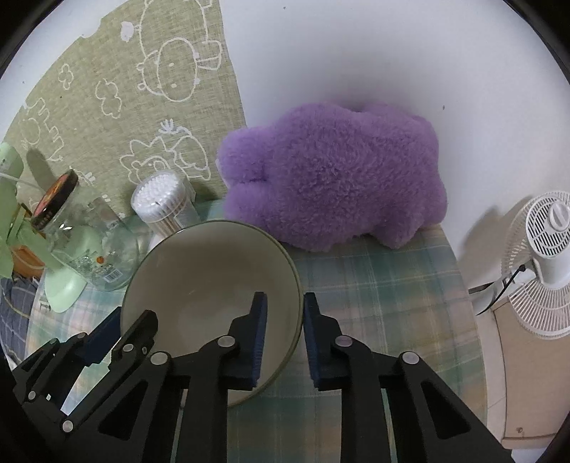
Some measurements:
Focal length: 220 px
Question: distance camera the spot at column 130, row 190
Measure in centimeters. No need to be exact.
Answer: 26 centimeters

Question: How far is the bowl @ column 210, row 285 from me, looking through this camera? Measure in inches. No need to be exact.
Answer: 7 inches

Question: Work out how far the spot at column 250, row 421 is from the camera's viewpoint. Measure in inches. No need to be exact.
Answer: 5 inches

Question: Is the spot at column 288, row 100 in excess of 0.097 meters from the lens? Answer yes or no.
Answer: yes

